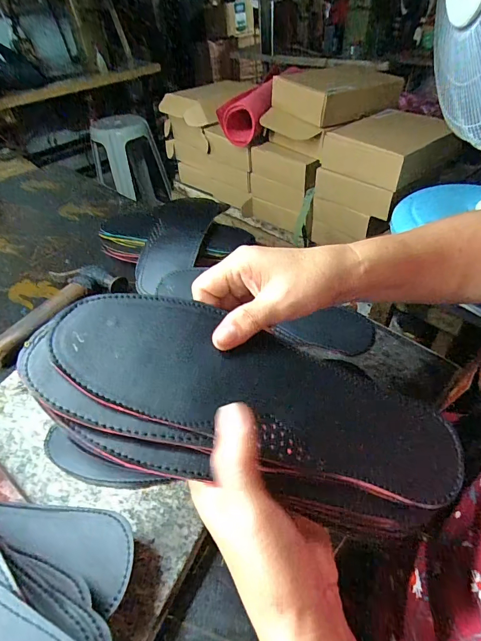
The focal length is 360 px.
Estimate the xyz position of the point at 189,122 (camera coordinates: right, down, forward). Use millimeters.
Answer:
(-160, -623, 1134)

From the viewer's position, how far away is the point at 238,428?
7.27 inches

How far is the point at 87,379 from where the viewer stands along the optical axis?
21.8 cm

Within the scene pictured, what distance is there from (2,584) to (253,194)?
1068 millimetres

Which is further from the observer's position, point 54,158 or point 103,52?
point 54,158

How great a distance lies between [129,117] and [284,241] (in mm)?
1262

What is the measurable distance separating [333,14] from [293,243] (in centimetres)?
145.6

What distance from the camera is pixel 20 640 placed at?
0.571ft

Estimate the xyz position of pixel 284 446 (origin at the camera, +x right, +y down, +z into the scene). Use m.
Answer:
(0.026, 0.073, 0.211)

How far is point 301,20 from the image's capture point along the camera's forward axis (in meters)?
2.113

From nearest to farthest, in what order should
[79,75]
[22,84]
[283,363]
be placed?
[283,363] → [22,84] → [79,75]

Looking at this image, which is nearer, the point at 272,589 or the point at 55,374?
the point at 272,589

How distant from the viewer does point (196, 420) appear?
212 mm

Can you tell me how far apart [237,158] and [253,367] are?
3.151 feet

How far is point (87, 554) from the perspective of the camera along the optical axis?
0.243 meters

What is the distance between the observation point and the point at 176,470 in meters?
0.198

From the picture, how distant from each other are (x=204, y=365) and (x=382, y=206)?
0.744 meters

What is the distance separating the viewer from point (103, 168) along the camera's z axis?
216.8 centimetres

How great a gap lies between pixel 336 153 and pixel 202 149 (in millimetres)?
549

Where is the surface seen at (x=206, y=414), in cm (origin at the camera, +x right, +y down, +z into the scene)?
(-2.1, 5.6, 21.4)

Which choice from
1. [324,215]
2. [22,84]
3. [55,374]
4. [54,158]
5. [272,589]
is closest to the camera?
[272,589]

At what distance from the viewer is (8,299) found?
0.531 meters
